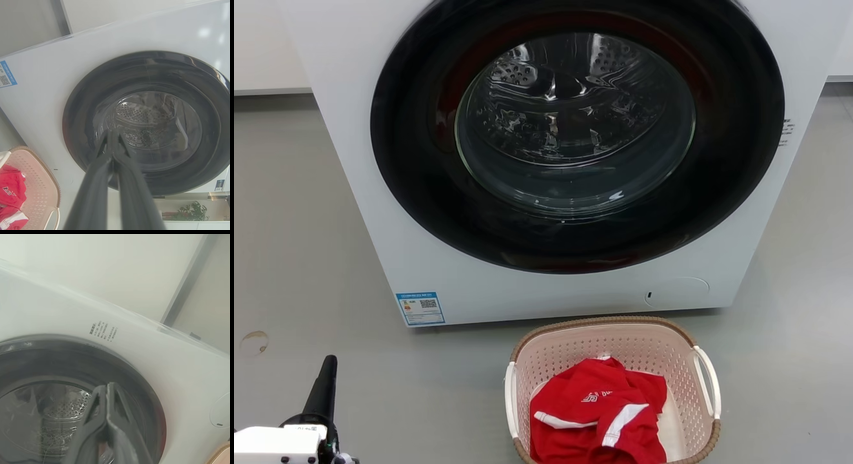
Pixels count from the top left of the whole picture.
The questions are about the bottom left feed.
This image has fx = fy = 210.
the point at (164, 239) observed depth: 36.8 in
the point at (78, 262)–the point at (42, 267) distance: 5.9 in
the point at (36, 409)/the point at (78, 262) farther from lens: the point at (78, 262)
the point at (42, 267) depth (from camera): 35.6 in
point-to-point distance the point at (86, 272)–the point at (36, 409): 26.2 in
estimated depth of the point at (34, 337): 13.1 in
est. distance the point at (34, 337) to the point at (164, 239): 32.0 in
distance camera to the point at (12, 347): 12.6 in
